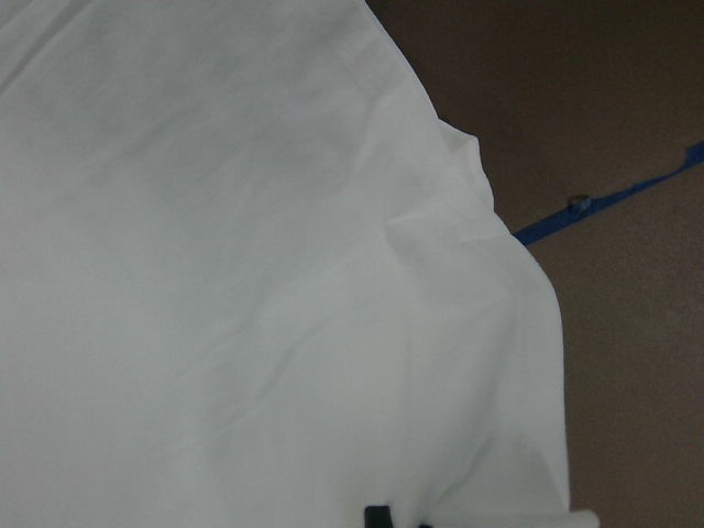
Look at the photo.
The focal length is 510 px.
1. What distance is the spot at 546,116 from the camera at?
The camera is separated from the spot at 546,116 by 26.0 cm.
2. Tell me how far into the scene the spot at 188,407 sits, measured from the camera.
Seen from the camera, the spot at 188,407 lies at a depth of 29.1 cm.
3. Quick one: depth of the spot at 367,86?
The spot at 367,86 lies at roughly 26.6 cm from the camera.
4. How far are the spot at 605,196 and the spot at 188,407 from each other?
Going straight from the spot at 605,196 to the spot at 188,407 covers 25.7 cm.
5. For this image, determine the depth of the spot at 389,39.
The spot at 389,39 sits 25.6 cm from the camera.
6. Find the depth of the spot at 353,162.
Relative to the camera, the spot at 353,162 sits at a depth of 27.2 cm.
7. Quick one: depth of the spot at 403,176?
The distance from the camera to the spot at 403,176 is 27.7 cm.
8. Report the point-to-point distance between the spot at 367,86 and the spot at 546,116.
Measured point to point, the spot at 367,86 and the spot at 546,116 are 9.3 cm apart.
